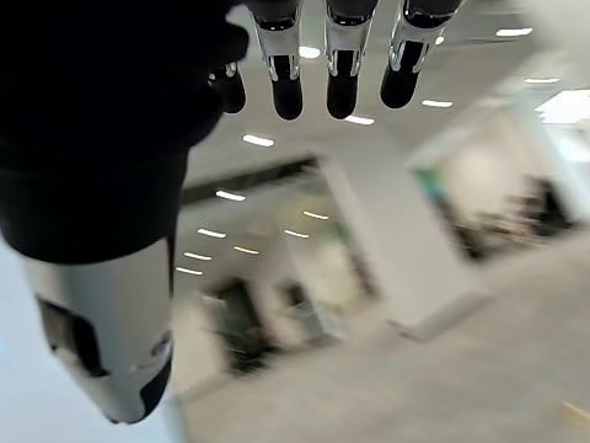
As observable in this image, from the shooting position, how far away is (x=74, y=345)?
0.066 metres

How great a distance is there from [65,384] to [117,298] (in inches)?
25.92

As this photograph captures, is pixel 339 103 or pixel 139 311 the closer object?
pixel 139 311

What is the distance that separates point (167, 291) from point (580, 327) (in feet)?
6.194

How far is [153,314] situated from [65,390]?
25.68 inches

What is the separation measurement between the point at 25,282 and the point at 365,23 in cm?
70.1

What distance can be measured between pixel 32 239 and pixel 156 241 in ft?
0.054

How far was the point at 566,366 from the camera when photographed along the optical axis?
132.9 centimetres

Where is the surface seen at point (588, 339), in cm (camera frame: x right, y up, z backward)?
(108.1, -43.3, -141.7)

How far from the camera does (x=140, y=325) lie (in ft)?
0.226

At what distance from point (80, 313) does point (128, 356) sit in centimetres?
1.3

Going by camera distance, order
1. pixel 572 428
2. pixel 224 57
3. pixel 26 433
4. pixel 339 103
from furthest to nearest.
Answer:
pixel 572 428 → pixel 26 433 → pixel 339 103 → pixel 224 57

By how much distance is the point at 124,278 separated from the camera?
6.3 cm

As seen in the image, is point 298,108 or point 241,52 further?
point 298,108

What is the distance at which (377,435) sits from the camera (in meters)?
1.426

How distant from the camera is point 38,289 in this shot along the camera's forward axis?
0.203 ft

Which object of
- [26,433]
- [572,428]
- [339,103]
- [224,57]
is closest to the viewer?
[224,57]

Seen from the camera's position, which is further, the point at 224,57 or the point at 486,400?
the point at 486,400

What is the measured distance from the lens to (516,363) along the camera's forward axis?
148.1 cm

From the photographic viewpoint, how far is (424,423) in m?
1.378

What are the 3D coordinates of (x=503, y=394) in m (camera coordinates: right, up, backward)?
(0.716, -0.593, -1.337)

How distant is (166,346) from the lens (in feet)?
0.255

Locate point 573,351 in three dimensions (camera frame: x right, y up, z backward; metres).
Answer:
(1.004, -0.467, -1.390)
